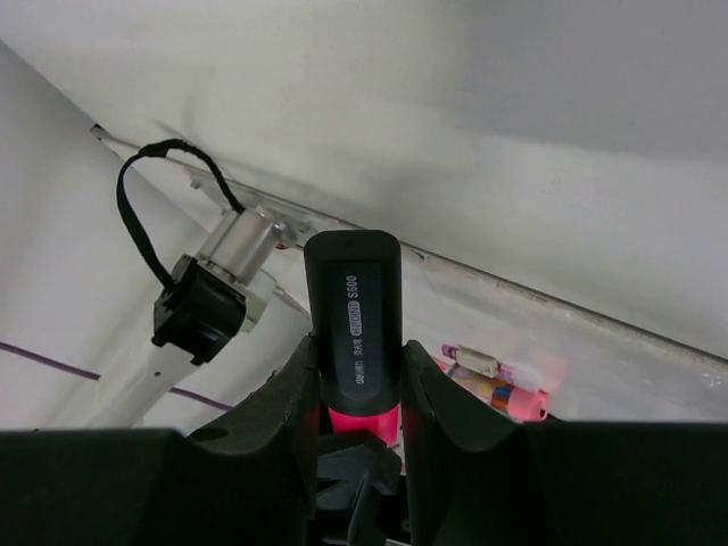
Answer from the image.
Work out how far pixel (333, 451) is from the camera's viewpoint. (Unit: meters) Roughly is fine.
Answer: 0.16 meters
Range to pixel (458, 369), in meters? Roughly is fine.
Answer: 0.60 meters
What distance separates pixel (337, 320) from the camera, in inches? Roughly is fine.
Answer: 5 inches
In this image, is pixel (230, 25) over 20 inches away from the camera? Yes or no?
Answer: no
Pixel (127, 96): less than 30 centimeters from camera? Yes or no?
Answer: no
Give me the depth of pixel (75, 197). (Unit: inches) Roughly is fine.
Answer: 27 inches
